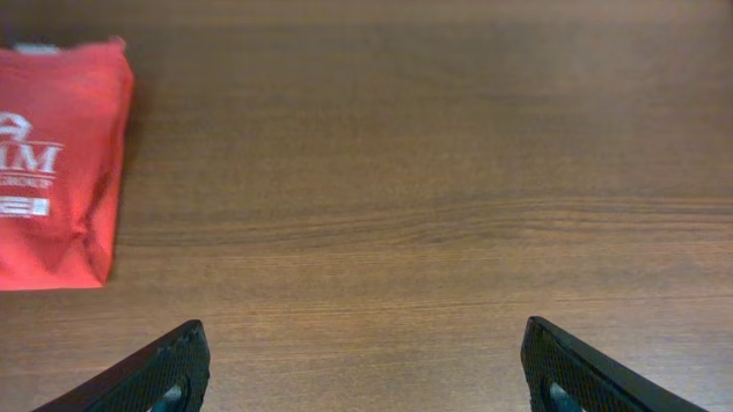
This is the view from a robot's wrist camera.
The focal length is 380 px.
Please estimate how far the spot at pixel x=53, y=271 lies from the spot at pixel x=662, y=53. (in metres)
~0.698 metres
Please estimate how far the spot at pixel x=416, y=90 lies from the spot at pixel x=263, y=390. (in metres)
~0.342 metres
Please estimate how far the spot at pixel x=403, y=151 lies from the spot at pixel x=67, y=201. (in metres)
~0.319 metres
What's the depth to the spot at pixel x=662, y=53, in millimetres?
~461 millimetres
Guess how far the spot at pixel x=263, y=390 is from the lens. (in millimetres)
~326 millimetres
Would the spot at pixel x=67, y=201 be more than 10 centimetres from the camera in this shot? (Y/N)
Y
